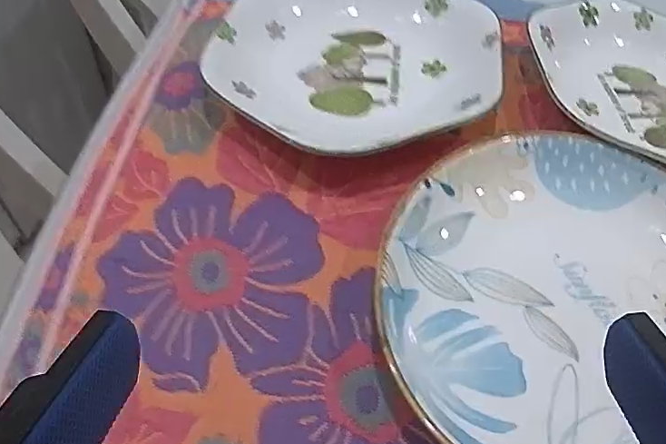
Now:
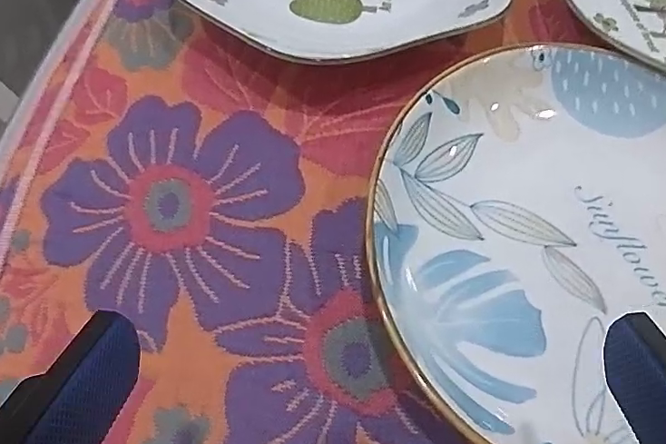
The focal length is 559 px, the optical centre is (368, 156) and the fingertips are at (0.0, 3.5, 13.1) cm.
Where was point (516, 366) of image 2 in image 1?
[500, 404]
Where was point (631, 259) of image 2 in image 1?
[601, 315]
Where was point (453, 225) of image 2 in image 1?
[448, 289]
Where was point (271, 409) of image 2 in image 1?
[297, 439]
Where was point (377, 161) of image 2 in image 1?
[384, 236]
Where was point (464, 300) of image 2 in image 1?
[457, 350]
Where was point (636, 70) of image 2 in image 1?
[610, 152]
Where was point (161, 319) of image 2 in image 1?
[204, 365]
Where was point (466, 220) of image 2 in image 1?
[459, 285]
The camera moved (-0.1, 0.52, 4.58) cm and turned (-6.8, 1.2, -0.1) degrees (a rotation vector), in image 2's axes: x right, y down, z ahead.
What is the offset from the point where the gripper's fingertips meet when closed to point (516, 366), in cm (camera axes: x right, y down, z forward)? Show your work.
Match in image 1: (500, 404)
Lens distortion: too large to triangulate
Estimated depth ≈ 18.4 cm
Right of the camera ≈ 5.3 cm
Down from the camera ≈ 7.5 cm
From the fingertips = (right, down, depth) - fingertips = (5.3, 7.5, 18.4) - (0.0, 3.5, 13.1) = (5.3, 4.0, 5.3) cm
Between the fingers? no
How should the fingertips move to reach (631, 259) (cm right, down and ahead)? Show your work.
Match in image 1: (601, 315)
Lens distortion: significant, but it mostly cancels in the depth
Without the rotation = (601, 315) rotated by (6.8, -1.2, 0.1) degrees = (581, 245)
Shift in x = 581 - 631 = -50 px
Pixels from centre = 581 - 368 = 213 px
Depth = (focal length × move right - pixels from centre × move ahead) / shift = (559 × (-0.1) - 213 × 4.58) / (-50) = (-55.9 - 975.54) / (-50) = -1031.44 / (-50) = 20.6 cm
Right of the camera ≈ 10.7 cm
Down from the camera ≈ 4.2 cm
From the fingertips = (right, down, depth) - fingertips = (10.7, 4.2, 20.6) - (0.0, 3.5, 13.1) = (10.7, 0.7, 7.5) cm
Between the fingers? no
